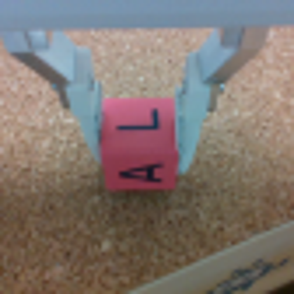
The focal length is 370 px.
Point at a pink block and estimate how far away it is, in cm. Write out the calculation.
Pixel: (138, 152)
Edges: (140, 99), (140, 187)
Span in the image = 187 - 99 = 88 px
Physical span ≈ 4.4 cm
Distance = focal length · physical span / span in the image = 370 · 4.4 / 88 = 18.5 cm
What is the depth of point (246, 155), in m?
0.208
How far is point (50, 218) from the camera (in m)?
0.185
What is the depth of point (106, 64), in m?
0.251
